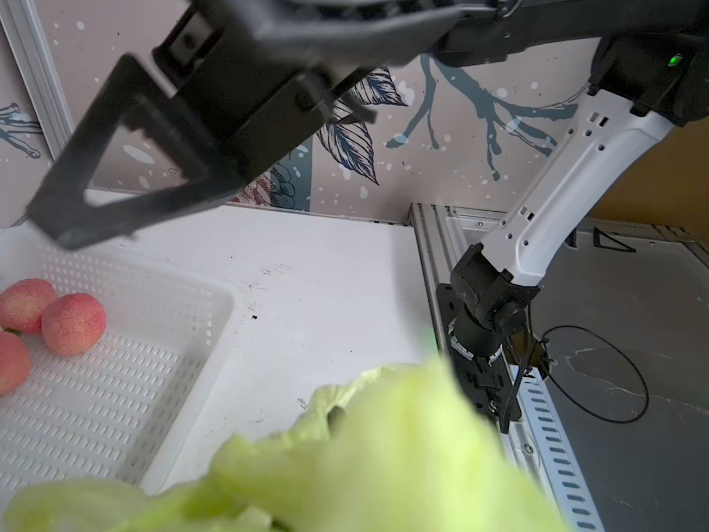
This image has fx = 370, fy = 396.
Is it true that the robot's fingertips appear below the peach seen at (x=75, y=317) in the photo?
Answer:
Yes.
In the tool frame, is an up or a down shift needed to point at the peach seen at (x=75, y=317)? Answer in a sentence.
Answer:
The gripper should go down.
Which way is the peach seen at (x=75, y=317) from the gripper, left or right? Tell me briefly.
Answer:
My answer: left.
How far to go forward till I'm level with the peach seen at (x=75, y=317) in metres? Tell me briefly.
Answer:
Approximately 0.274 metres.
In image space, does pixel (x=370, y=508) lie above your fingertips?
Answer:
No.
